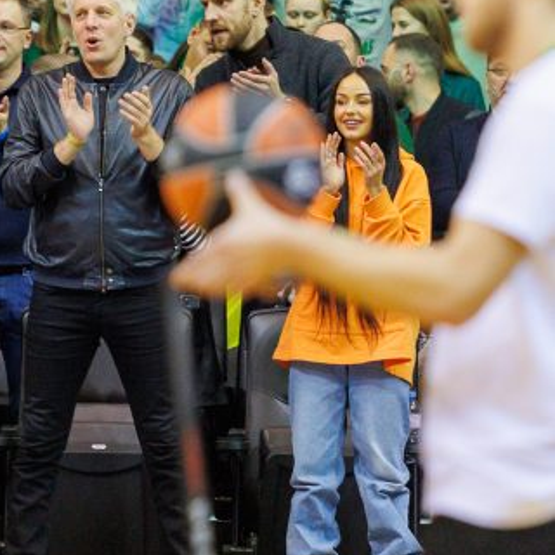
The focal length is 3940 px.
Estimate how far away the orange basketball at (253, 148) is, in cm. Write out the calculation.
Edge pixels: (161, 159), (321, 159)
Actual size ~ 24.0 cm
Size in the image = 321 - 161 = 160 px
Depth = focal length * actual size / size in the image = 3940 * 24.0 / 160 = 591.0 cm
